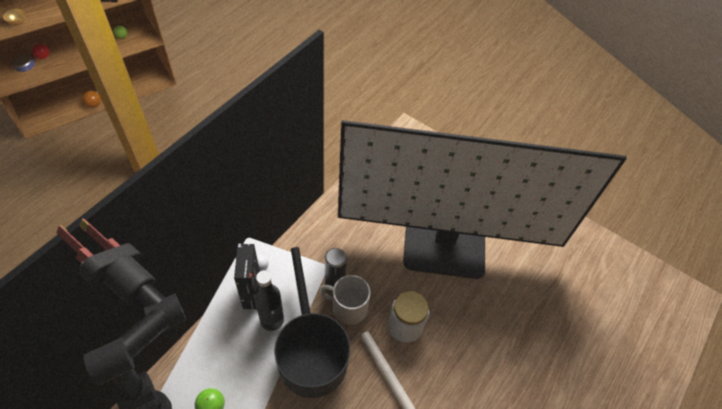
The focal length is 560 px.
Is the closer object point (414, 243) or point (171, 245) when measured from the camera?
point (414, 243)

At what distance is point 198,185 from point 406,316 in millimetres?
779

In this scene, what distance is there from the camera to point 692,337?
4.657 ft

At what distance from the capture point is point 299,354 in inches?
52.52

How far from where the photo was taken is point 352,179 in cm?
131.5

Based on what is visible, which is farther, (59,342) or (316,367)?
(59,342)

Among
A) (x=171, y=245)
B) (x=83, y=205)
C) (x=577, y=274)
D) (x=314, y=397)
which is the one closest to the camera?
(x=314, y=397)

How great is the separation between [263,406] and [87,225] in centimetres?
56.3

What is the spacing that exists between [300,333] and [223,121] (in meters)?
0.654

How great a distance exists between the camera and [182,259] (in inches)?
72.11

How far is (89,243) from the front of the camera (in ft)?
4.645

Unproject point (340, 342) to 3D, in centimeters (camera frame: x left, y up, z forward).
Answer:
(5.0, -33.2, 135.1)

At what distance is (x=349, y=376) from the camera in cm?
131.7

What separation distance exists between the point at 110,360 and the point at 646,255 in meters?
1.363

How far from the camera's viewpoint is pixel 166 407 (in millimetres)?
1221

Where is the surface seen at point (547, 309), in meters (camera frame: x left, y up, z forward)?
(-0.481, -0.271, 1.441)

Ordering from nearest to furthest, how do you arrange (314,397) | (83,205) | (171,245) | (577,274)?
(314,397), (577,274), (171,245), (83,205)

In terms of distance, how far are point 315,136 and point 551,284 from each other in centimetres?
106.9

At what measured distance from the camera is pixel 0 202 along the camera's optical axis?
95.58 inches

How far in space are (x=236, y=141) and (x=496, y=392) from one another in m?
1.030

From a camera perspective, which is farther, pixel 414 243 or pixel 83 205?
pixel 83 205

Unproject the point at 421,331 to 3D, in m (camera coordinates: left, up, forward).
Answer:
(-0.144, -0.306, 1.343)

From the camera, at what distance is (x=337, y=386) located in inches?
50.90
